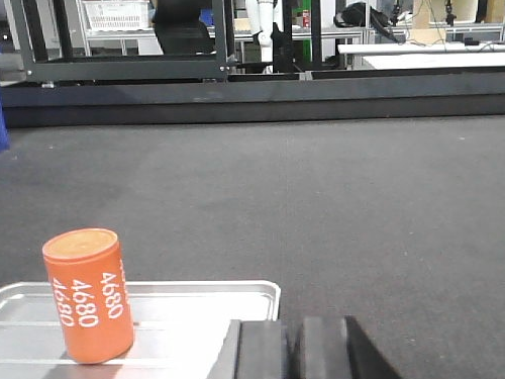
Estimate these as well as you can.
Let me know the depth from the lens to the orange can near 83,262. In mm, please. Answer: 312 millimeters
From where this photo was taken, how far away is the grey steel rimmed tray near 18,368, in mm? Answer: 337 millimeters
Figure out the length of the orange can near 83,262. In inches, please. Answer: 3.6 inches
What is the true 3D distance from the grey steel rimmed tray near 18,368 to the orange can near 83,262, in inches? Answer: 3.7 inches
